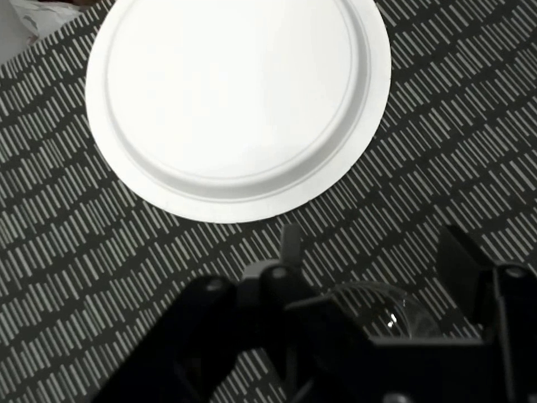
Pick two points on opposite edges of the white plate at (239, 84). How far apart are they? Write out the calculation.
Real span: about 24.7 cm
Opposite edges: (87, 111), (383, 111)
Span in pixels = 383 - 87 = 296 px
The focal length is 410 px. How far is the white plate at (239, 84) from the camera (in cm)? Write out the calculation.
Depth = focal length * real span / span in pixels = 410 * 24.7 / 296 = 34.2 cm
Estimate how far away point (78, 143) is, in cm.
34.9
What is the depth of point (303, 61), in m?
0.337
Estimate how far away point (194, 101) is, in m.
0.342
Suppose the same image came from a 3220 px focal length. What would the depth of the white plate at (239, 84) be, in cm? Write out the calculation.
Depth = focal length * real span / span in pixels = 3220 * 24.7 / 296 = 268.7 cm
